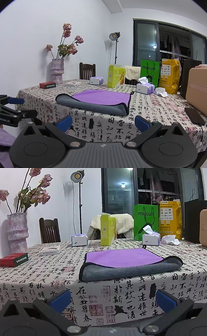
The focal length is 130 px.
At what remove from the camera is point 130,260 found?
462mm

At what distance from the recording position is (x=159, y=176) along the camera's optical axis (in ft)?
10.337

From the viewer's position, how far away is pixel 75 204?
2.077 metres

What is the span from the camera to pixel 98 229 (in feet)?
5.697

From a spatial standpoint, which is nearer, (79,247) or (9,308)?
(9,308)

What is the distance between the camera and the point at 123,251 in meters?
0.608

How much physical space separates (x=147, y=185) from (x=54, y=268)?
12.145 feet

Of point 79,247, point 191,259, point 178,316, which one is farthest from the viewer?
point 79,247

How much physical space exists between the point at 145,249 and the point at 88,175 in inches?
83.85

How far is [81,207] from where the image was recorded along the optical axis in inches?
88.45

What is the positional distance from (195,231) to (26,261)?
1063 mm

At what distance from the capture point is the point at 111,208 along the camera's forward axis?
2454mm

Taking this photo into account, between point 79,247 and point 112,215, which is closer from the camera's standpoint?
point 79,247

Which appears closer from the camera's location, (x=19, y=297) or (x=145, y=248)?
(x=19, y=297)

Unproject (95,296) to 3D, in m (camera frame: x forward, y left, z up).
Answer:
(0.319, 0.020, -0.109)

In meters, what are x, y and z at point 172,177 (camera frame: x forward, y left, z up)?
(3.037, -1.923, 2.191)

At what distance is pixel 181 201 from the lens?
237.2 cm

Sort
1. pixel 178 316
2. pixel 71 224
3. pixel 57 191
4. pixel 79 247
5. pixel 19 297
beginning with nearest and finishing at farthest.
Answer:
pixel 178 316 → pixel 19 297 → pixel 79 247 → pixel 57 191 → pixel 71 224

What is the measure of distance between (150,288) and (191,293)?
156 mm

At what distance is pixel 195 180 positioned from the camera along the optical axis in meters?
2.250

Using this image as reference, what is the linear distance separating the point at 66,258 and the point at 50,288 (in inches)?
9.54

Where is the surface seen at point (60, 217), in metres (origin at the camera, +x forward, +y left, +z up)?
(1.748, 0.604, 0.471)

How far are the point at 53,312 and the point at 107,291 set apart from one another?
0.837ft
